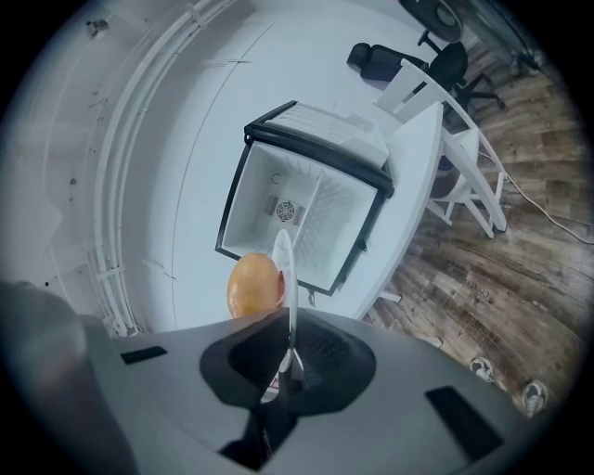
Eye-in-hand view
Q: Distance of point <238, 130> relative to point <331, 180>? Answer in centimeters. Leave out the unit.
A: 102.3
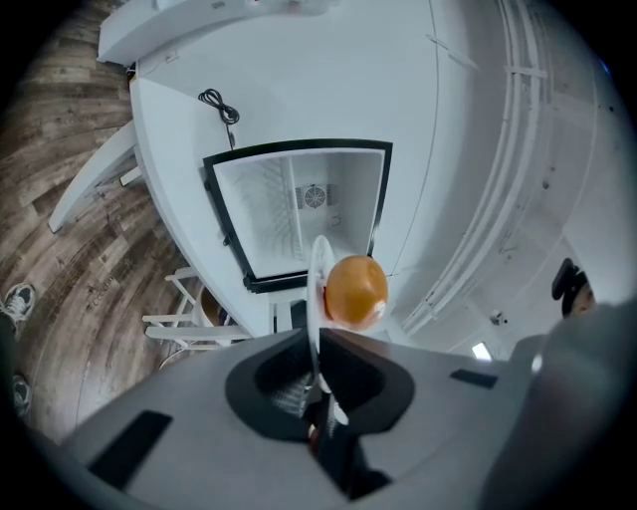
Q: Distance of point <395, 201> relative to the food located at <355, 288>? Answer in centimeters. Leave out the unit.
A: 132.2
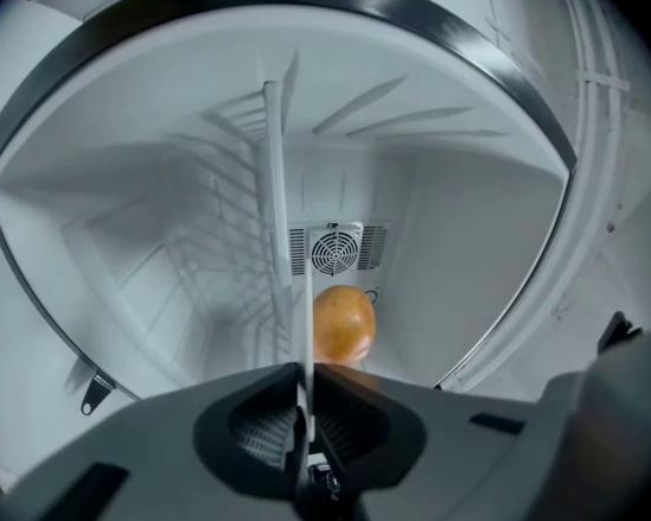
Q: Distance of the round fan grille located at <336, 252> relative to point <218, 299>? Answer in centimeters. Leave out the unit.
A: 24.0
